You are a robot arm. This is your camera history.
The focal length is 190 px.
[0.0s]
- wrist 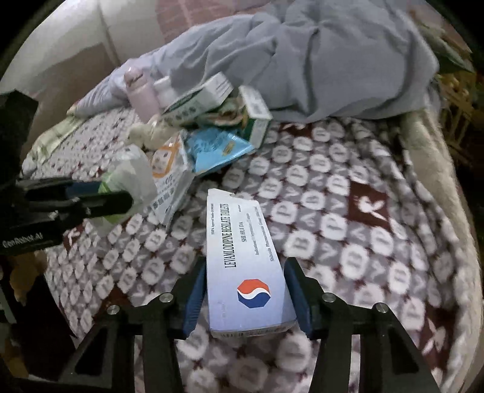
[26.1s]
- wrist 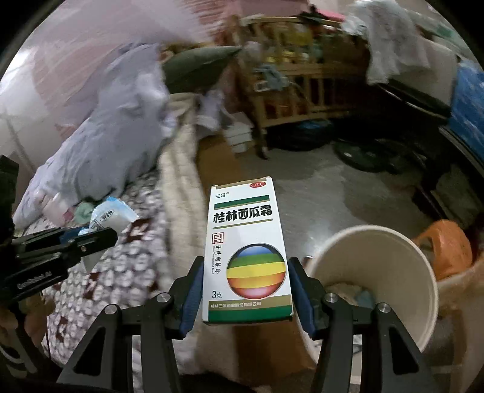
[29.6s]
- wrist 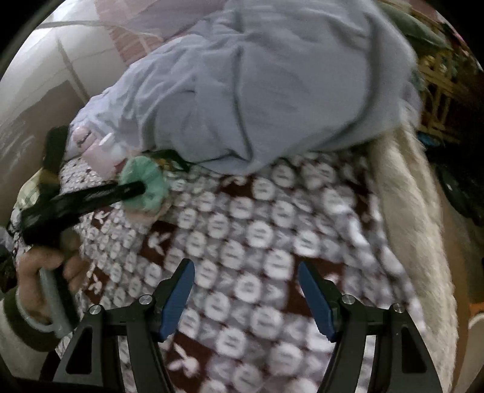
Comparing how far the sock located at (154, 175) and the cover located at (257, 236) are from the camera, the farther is the sock.
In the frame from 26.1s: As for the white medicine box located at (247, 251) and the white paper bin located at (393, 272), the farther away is the white paper bin.
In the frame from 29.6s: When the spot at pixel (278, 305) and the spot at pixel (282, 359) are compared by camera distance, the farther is the spot at pixel (278, 305).
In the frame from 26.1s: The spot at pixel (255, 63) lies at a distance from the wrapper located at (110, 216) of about 893 millimetres.
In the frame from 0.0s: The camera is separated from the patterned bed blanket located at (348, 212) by 157 millimetres.
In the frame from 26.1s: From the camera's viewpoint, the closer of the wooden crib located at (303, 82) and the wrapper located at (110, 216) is the wrapper.
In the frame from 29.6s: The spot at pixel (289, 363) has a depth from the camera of 107 millimetres.
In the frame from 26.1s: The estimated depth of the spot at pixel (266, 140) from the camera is 1032 millimetres.
